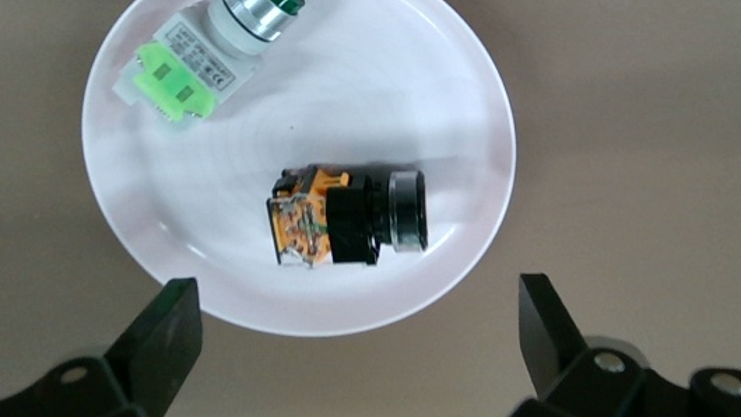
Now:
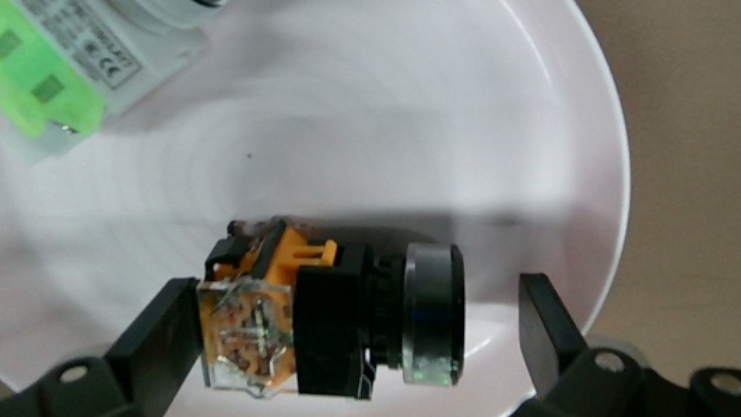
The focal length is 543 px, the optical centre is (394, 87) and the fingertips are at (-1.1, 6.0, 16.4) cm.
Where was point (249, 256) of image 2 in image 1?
[297, 186]
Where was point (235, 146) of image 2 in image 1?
[283, 121]
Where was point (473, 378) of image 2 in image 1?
[437, 256]
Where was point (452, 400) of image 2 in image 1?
[424, 268]
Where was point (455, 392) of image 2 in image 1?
[426, 260]
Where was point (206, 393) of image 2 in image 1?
[277, 269]
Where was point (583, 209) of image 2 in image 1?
[492, 140]
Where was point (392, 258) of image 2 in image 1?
[381, 181]
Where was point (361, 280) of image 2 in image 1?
[364, 193]
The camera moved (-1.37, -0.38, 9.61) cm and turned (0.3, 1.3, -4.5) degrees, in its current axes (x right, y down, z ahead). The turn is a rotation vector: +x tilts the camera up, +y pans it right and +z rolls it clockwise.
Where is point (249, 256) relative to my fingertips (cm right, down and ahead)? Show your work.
Match in image 1: (297, 186)
Lens distortion: small
With the camera's turn undone = (297, 186) rotated by (-0.3, -1.3, 4.5) degrees = (277, 181)
Disparity in y = 181 - 256 = -75 px
Pixels from centre = 181 - 87 = 94 px
Depth = (focal length * move down - pixels from centre * move ahead) / disparity = (543 * (-0.38) - 94 * 9.61) / (-75) = (-206.34 - 903.34) / (-75) = -1109.68 / (-75) = 14.8 cm
Right of the camera = (x - centre x) * depth / focal length = (249 - 394) * 14.8 / 543 = -4.0 cm
Down from the camera = (y - centre y) * depth / focal length = (256 - 87) * 14.8 / 543 = 4.6 cm
From the fingertips = (right, down, depth) - fingertips = (-4.0, 4.6, 14.8) - (-1.1, 6.0, 16.4) = (-2.9, -1.4, -1.6) cm
Would closing now pinch that exact spot? maybe
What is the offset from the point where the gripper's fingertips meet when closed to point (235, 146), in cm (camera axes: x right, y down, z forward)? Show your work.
Match in image 1: (283, 121)
Lens distortion: small
With the camera's turn undone = (283, 121) rotated by (-0.3, -1.3, 4.5) degrees = (268, 115)
Disparity in x = 268 - 235 = 33 px
Pixels from centre = 268 - 394 = -126 px
Depth = (focal length * move right - pixels from centre * move ahead) / disparity = (543 * (-1.37) - (-126) * 9.61) / 33 = (-743.91 - (-1210.86)) / 33 = 466.95 / 33 = 14.2 cm
Right of the camera = (x - centre x) * depth / focal length = (235 - 394) * 14.2 / 543 = -4.2 cm
Down from the camera = (y - centre y) * depth / focal length = (146 - 87) * 14.2 / 543 = 1.5 cm
From the fingertips = (right, down, depth) - fingertips = (-4.2, 1.5, 14.2) - (-1.1, 6.0, 16.4) = (-3.1, -4.5, -2.2) cm
Would closing now pinch that exact spot? no
